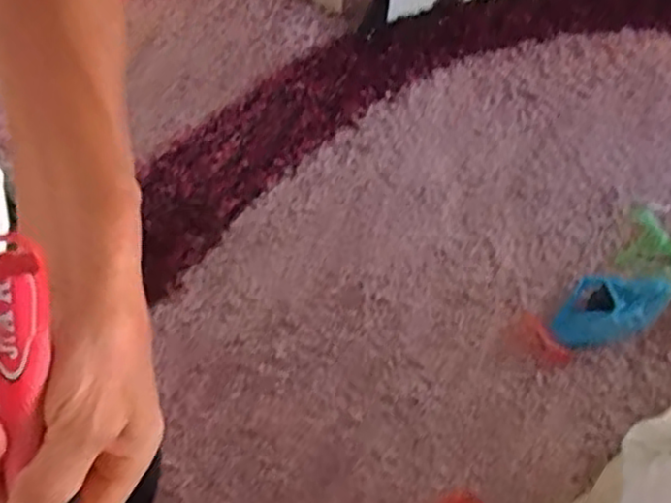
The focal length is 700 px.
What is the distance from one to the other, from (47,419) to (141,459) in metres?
0.051

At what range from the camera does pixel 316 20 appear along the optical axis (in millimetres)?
1721

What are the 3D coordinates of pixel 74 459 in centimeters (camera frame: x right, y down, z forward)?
(-10.7, 8.5, 29.6)

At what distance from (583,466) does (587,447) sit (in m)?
0.035

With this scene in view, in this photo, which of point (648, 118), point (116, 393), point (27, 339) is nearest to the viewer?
point (27, 339)

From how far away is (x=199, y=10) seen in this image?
1.804 meters

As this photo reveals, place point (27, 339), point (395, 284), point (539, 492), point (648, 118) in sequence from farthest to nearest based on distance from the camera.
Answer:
point (648, 118), point (395, 284), point (539, 492), point (27, 339)

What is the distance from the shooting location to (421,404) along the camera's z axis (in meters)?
1.244

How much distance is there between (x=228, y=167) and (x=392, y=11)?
618mm

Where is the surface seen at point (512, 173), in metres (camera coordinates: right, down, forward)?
(0.393, -0.172, 1.525)

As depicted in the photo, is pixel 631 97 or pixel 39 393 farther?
pixel 631 97

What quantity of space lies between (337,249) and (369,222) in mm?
97

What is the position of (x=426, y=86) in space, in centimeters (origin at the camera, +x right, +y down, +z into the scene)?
(21.9, -39.7, 165.4)

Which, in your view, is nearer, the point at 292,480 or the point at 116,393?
the point at 116,393

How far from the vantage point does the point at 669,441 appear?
2.650 feet

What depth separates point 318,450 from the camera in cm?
118.7

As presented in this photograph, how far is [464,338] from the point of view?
4.268ft

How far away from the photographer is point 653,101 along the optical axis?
1601mm

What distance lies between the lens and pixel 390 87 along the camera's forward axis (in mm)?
1653

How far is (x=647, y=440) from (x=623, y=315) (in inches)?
18.61

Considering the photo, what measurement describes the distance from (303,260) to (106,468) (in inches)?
41.86

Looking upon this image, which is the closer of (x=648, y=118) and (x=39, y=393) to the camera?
(x=39, y=393)

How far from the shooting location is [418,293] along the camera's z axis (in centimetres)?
134.8
